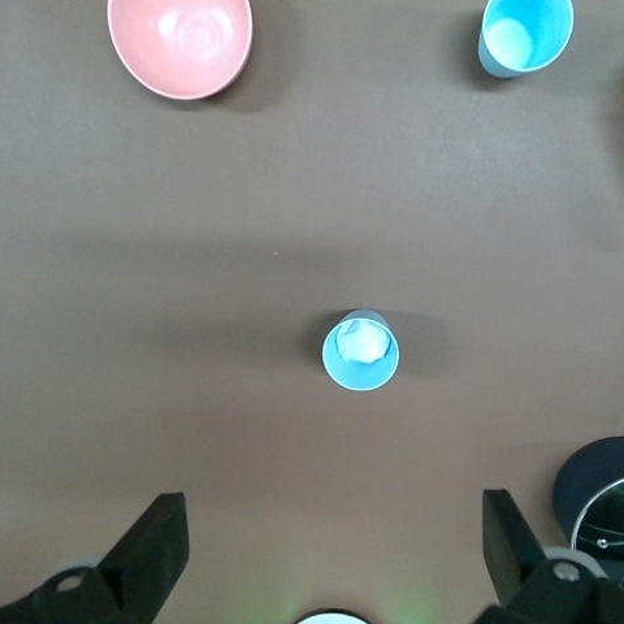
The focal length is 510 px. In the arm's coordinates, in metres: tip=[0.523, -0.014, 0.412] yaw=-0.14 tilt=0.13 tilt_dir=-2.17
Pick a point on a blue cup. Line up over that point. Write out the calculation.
Blue cup: at (362, 345)
Where the gripper would land: (378, 281)
Error right in the image ≈ -0.018 m
Error up in the image ≈ -0.070 m
Image right, in the arm's axes = (cos(yaw), sin(yaw)) = (cos(-0.14), sin(-0.14)) = (0.990, -0.140)
Image up, in the arm's axes = (-sin(yaw), cos(yaw)) = (0.140, 0.990)
Move = error right · image right + error up · image up = -0.018 · (0.990, -0.140) + (-0.070) · (0.140, 0.990) = (-0.028, -0.067) m
Goal = tip + move = (0.523, -0.014) + (-0.028, -0.067) = (0.495, -0.081) m
Length of the move = √((-0.028)² + (-0.067)²) = 0.073 m
Already lined up (within 0.02 m)? 0.073 ≥ 0.02, so no
